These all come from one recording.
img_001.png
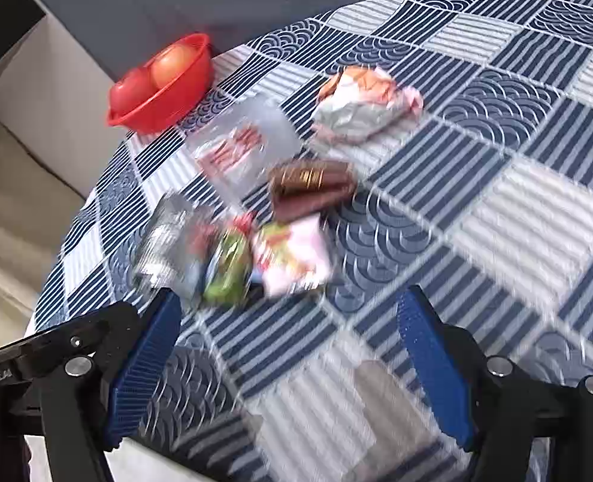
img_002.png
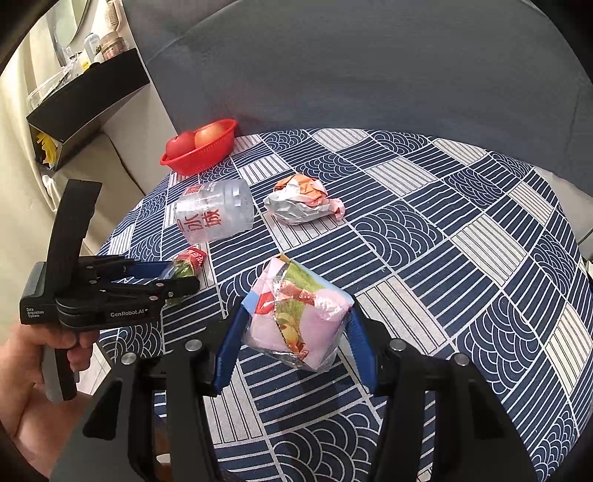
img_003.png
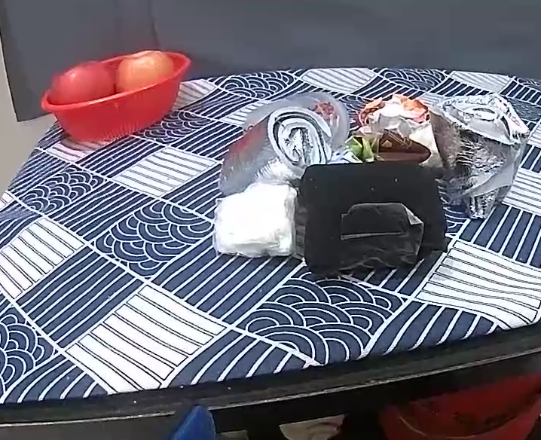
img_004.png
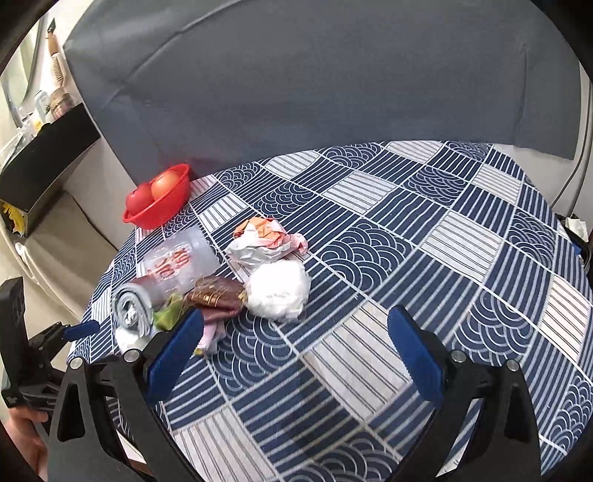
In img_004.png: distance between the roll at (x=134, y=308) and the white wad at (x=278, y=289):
16.2 cm
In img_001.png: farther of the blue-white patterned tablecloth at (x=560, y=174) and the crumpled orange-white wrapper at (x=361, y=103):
The crumpled orange-white wrapper
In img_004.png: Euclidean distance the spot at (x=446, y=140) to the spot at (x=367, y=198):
24.8 cm
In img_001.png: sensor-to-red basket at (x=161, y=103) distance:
46.0 cm
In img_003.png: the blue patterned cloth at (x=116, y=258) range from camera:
35.9 cm
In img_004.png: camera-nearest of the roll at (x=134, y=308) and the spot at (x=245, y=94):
The roll at (x=134, y=308)
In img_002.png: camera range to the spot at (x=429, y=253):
20.6 cm
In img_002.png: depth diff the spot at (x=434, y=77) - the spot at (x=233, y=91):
-17.6 cm
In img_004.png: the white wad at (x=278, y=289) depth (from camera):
19.9 cm
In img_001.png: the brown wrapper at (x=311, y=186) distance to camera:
24.4 cm
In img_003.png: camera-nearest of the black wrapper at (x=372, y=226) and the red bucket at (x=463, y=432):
The black wrapper
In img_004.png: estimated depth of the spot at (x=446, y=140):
33.8 cm
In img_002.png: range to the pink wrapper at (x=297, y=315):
10.6 cm
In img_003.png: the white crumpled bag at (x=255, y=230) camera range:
32.8 cm
